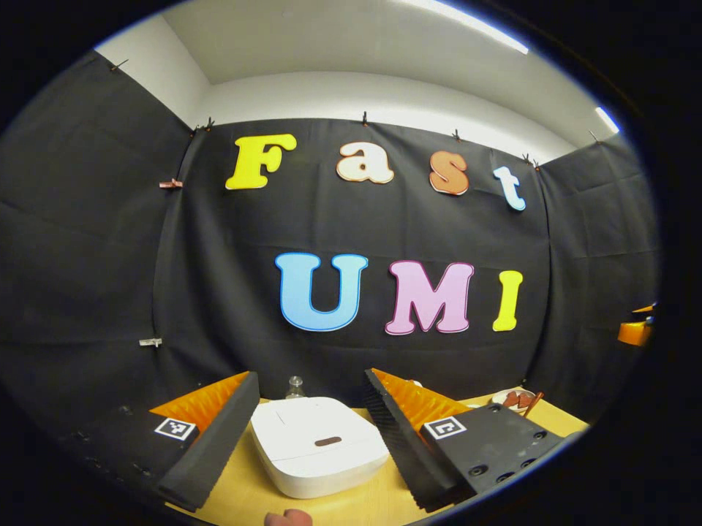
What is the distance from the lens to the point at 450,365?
2.383ft

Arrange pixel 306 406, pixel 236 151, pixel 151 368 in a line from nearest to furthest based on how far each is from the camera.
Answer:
pixel 306 406, pixel 151 368, pixel 236 151

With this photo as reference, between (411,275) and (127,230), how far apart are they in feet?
3.430

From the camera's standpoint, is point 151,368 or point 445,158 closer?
point 151,368

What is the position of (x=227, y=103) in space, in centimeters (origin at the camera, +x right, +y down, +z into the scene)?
(-63.8, -106.6, 90.2)

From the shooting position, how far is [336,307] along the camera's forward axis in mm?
796

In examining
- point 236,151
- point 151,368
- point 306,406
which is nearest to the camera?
point 306,406

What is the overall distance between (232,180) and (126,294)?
665mm

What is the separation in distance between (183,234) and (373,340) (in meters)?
0.878

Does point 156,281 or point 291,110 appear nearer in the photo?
point 156,281

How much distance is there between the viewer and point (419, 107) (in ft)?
3.276

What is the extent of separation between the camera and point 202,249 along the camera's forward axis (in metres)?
0.755

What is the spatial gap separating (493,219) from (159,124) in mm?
1486

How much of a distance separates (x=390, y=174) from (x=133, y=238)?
1.042 m

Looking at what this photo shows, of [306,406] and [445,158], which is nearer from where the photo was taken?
[306,406]

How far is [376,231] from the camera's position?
854 millimetres

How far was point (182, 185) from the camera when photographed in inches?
30.54

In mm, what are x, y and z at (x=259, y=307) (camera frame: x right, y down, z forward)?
(-319, 179, 769)

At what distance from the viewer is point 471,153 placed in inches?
36.33

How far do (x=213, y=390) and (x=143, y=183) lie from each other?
95.2cm

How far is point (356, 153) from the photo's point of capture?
0.899 m

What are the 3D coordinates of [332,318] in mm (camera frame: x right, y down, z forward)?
(-61, 216, 786)

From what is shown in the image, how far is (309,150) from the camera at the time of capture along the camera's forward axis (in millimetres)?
877
